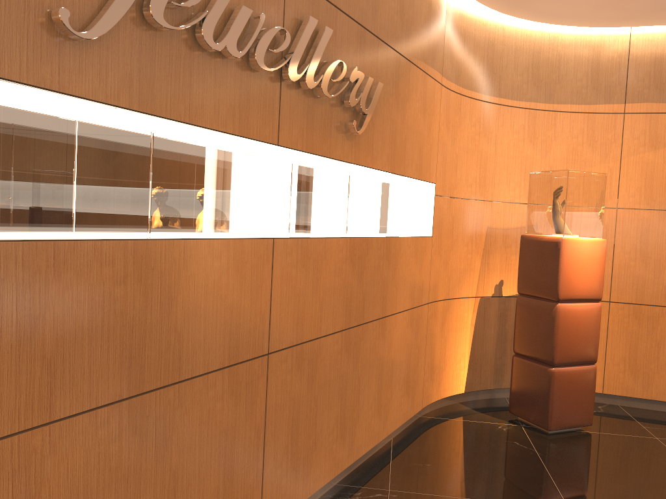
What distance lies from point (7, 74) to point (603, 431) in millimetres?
4605

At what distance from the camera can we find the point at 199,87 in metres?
2.05

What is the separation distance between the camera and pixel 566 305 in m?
4.31

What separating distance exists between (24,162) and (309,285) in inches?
61.0

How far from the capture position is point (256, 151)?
2381 mm

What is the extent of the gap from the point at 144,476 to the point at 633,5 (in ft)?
15.4

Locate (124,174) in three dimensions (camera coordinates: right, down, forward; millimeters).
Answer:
(-647, -233, 1791)

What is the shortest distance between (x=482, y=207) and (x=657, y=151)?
1.60m

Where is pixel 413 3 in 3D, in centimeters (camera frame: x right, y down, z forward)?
(52, -160, 374)

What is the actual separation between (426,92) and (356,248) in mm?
1462

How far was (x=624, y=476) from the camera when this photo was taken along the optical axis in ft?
12.1

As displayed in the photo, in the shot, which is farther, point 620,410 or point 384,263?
point 620,410

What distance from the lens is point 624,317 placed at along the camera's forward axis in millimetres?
5105

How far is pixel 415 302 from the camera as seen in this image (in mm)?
4186

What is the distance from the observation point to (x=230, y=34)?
82.6 inches

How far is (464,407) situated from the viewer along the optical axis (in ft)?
16.1

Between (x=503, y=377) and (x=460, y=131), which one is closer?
(x=460, y=131)

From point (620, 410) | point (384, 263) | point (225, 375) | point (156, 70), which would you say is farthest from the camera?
point (620, 410)

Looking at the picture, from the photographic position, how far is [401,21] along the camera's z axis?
3.59 metres

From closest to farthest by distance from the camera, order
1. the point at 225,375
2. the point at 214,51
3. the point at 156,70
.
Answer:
the point at 156,70 → the point at 214,51 → the point at 225,375

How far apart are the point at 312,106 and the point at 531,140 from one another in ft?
9.87

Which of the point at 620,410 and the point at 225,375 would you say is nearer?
the point at 225,375

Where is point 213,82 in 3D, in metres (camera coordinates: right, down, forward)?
(-0.44, -0.61, 2.11)
